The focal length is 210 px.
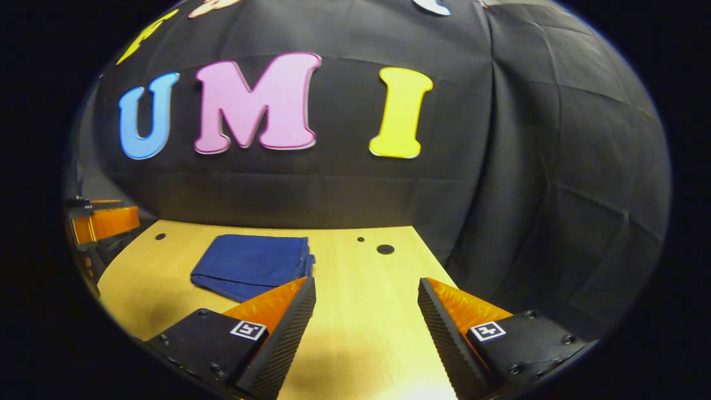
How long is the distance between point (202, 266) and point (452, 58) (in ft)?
3.409

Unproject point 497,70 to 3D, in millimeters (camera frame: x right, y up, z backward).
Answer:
(541, 564, -495)

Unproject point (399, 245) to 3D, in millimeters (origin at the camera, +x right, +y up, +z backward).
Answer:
(141, -166, -636)

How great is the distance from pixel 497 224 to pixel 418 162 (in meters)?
0.393

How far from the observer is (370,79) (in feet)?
1.580

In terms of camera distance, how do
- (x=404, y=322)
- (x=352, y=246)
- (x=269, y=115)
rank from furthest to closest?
(x=352, y=246) → (x=269, y=115) → (x=404, y=322)

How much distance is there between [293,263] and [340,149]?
0.377 meters

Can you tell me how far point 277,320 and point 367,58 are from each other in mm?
643

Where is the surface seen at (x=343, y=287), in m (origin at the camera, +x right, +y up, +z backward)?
(-0.030, -0.244, -0.465)

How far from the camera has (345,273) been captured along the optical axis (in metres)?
0.516

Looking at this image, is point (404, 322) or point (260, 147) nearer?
point (404, 322)

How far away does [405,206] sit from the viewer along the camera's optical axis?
696mm

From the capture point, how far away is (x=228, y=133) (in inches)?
18.73

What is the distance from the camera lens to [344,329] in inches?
13.52

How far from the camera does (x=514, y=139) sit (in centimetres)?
52.9

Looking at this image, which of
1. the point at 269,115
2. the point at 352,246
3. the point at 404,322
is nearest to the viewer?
the point at 404,322

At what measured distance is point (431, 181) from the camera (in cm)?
65.9

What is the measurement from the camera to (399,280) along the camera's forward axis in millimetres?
486

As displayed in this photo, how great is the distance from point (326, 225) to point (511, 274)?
0.720m

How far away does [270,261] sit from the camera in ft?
1.635

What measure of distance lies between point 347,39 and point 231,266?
77.9 cm

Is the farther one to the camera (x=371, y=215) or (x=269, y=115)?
(x=371, y=215)

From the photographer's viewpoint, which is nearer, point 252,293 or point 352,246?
point 252,293
